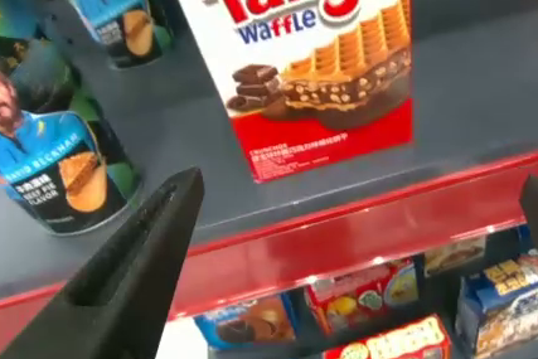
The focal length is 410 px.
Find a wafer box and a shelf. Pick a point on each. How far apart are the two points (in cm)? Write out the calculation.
Wafer box: pixel (323, 72), depth ≈ 19.8 cm
Shelf: pixel (531, 78), depth ≈ 26.1 cm
Offset in the image plane ≈ 13.2 cm
Depth offset = 26.1 - 19.8 = 6.3 cm
Straight-line distance = sqrt(offset in the image plane^2 + depth offset^2) = sqrt(13.2^2 + 6.3^2) = 14.6 cm
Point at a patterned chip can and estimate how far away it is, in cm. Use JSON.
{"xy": [33, 165], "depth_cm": 20.9}
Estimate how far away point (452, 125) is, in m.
0.24
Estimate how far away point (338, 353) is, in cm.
49.1
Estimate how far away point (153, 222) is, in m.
0.10
